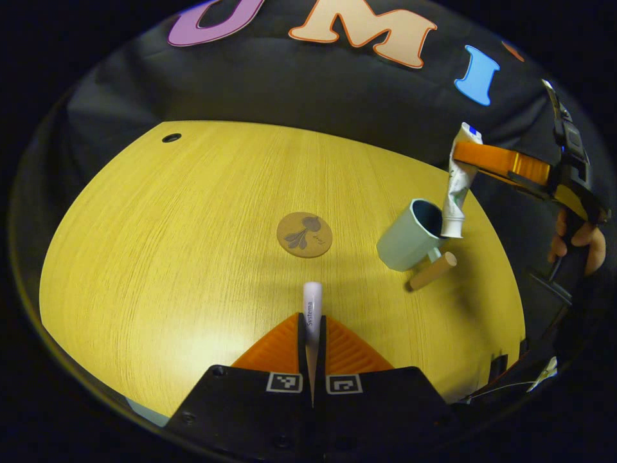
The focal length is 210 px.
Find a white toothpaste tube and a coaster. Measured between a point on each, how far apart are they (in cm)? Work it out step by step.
White toothpaste tube: pixel (462, 171), depth ≈ 19.0 cm
Coaster: pixel (303, 232), depth ≈ 31.2 cm
Gap across the image ≈ 21.3 cm
Depth gap = 31.2 − 19.0 = 12.2 cm
Distance = √(gap across the image² + depth gap²) = √(21.3² + 12.2²) = 24.5 cm
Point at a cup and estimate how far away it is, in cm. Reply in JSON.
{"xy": [411, 240], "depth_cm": 24.9}
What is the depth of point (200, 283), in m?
0.222
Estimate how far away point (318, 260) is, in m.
0.288
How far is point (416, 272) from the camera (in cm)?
30.9
